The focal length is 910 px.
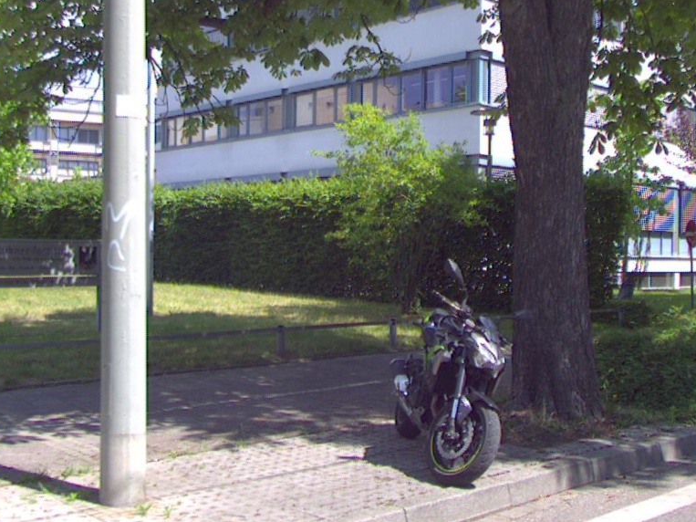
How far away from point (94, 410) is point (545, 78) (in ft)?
16.4

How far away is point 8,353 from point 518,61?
565cm

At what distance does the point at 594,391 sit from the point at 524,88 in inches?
125

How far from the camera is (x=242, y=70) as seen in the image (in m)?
9.56

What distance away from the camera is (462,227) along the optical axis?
19909 mm

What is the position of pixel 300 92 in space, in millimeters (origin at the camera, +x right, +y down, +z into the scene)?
(-1746, -5842, 32576)

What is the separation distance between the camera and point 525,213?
8127 mm

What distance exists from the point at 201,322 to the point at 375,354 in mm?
4513

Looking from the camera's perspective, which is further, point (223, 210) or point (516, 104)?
point (223, 210)

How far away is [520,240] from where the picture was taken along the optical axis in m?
8.18

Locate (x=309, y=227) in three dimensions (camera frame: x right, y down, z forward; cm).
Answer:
(-100, -81, 2298)

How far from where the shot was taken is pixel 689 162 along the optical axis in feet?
118

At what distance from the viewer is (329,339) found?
1322 centimetres

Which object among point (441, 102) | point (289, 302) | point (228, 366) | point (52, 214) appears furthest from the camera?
point (52, 214)

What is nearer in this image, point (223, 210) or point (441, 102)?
point (223, 210)

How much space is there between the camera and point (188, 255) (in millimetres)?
27225

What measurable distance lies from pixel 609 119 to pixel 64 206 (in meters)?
25.0

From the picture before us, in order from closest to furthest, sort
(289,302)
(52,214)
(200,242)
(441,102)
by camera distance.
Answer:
(289,302) → (200,242) → (441,102) → (52,214)

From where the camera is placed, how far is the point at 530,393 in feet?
26.4

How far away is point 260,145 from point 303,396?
25.8 m

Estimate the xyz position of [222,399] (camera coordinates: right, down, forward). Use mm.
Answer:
(-1281, 1342, 9074)

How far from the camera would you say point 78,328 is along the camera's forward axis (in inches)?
564

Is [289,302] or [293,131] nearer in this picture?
[289,302]
